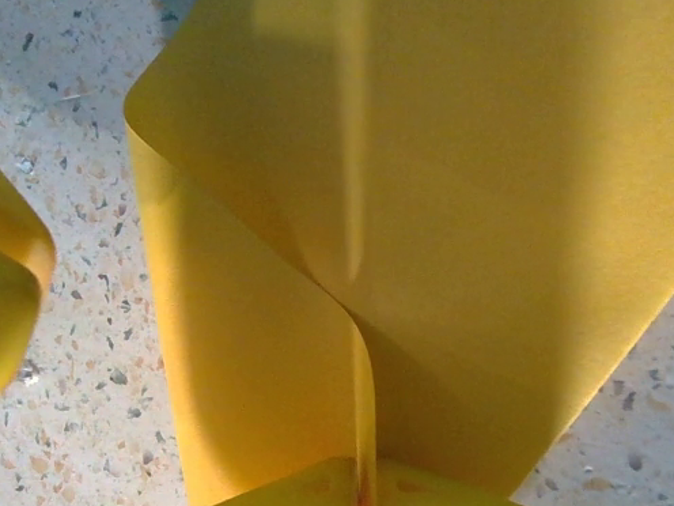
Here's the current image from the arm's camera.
Is the spot at (669, 283) more in the foreground than the spot at (246, 226)? Return a boolean.
true

I want to know how far the spot at (223, 265) is from the camera.
approximately 0.100 m

How far does the spot at (287, 29) lie from the point of view of this shot?
approximately 0.096 m

Estimate how far the spot at (246, 226) lies from the spot at (669, 283) in the physical scene.
approximately 0.069 m

Estimate depth: the spot at (393, 380).
approximately 0.088 m

How far off is the spot at (458, 78) from whoever took this picture?
approximately 0.085 m

Find the depth of the spot at (453, 401).
approximately 0.085 m

